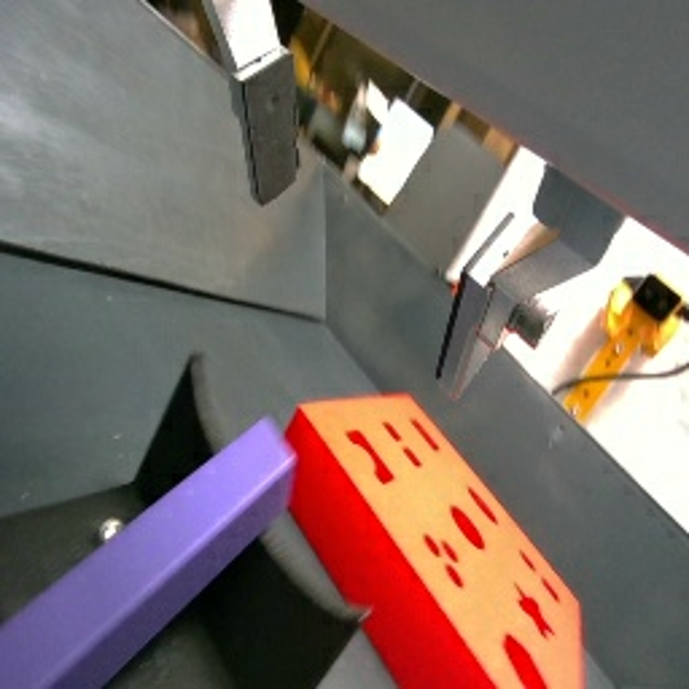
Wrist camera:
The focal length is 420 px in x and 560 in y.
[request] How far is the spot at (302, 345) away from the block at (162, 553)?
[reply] Approximately 399 mm.
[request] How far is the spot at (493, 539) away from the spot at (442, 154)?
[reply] Approximately 612 mm.
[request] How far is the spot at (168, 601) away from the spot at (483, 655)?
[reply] Approximately 185 mm.
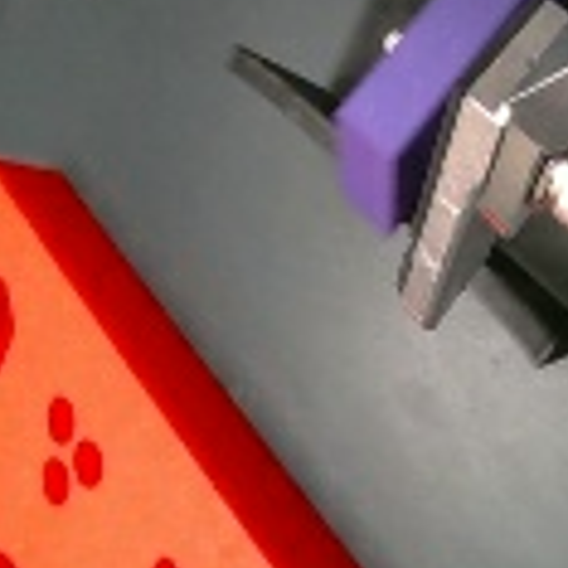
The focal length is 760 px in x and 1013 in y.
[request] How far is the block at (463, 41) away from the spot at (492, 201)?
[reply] Approximately 111 mm.
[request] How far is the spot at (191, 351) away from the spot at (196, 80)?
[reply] Approximately 93 mm.
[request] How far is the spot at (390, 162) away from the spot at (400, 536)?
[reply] Approximately 134 mm.
